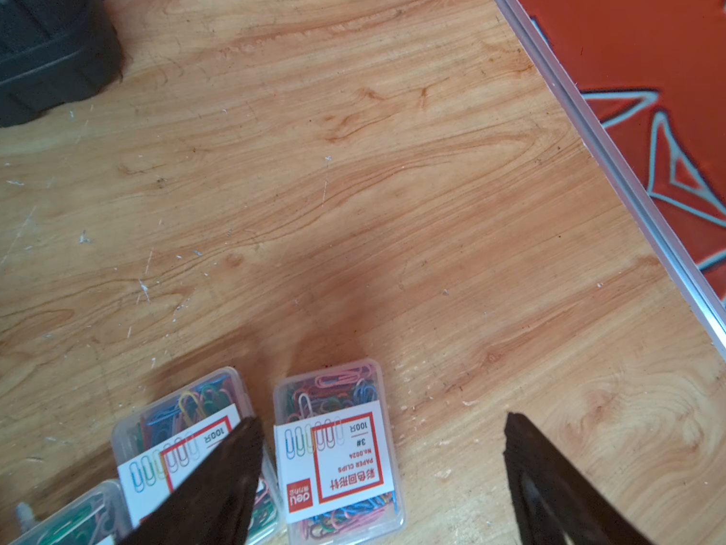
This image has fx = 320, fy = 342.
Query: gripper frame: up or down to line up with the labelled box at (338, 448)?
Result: down
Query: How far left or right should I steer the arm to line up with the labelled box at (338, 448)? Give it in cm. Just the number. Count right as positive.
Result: -2.2
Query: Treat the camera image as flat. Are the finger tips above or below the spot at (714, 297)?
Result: below
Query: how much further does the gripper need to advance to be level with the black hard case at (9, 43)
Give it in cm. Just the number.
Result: 11.2
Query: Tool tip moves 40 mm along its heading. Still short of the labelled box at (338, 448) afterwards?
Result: no
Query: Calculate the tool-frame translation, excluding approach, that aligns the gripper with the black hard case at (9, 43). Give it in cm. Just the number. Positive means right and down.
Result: -18.0, -10.1
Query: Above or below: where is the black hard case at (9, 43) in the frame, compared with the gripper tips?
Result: above
